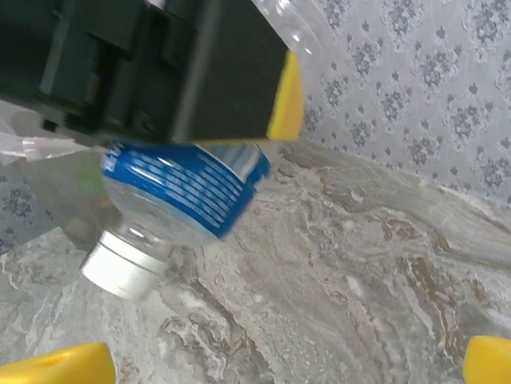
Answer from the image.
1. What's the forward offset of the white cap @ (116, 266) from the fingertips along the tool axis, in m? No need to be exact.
Something like 0.06 m.
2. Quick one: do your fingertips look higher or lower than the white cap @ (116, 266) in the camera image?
In the camera image, the fingertips appear lower than the white cap @ (116, 266).
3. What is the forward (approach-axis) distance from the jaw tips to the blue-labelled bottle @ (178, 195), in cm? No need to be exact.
Around 6 cm to go.
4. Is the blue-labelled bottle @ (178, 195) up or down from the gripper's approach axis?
Move up.
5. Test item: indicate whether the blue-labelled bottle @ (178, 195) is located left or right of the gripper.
I'd say left.
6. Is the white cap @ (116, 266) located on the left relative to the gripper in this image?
Yes
